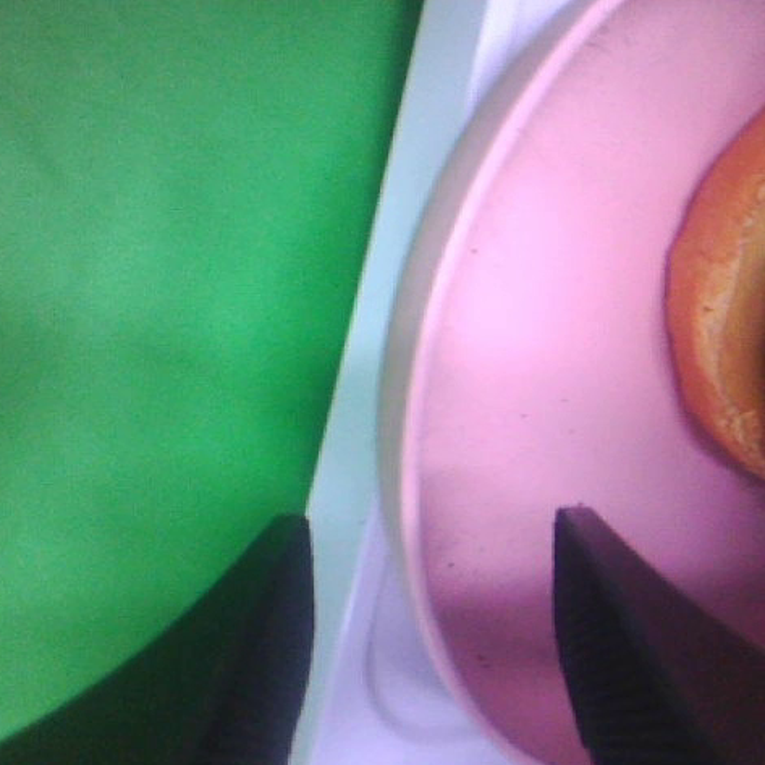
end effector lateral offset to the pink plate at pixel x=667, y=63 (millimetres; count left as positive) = -51
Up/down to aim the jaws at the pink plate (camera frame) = up
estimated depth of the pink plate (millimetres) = 171
